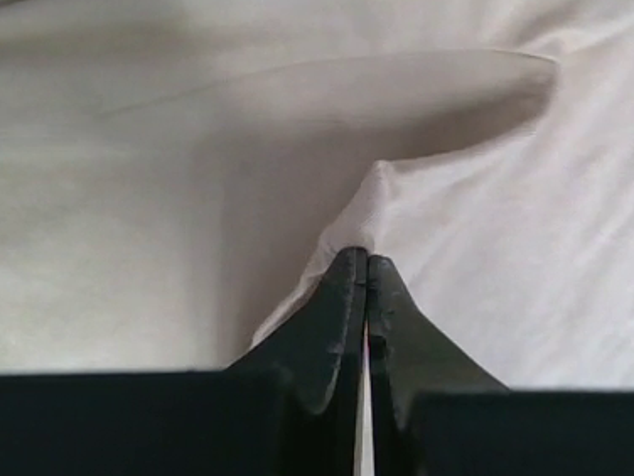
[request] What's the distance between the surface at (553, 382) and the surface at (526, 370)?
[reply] roughly 0.017 m
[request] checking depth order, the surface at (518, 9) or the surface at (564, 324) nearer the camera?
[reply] The surface at (518, 9) is in front.
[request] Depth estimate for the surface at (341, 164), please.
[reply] Its depth is about 0.185 m.
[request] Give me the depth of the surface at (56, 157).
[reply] The surface at (56, 157) sits about 0.166 m away.
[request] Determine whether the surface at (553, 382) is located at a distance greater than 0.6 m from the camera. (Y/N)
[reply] N
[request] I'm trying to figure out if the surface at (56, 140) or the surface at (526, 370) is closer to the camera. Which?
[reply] Pretty sure it's the surface at (56, 140).
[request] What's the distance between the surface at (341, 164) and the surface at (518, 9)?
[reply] Close to 0.066 m.
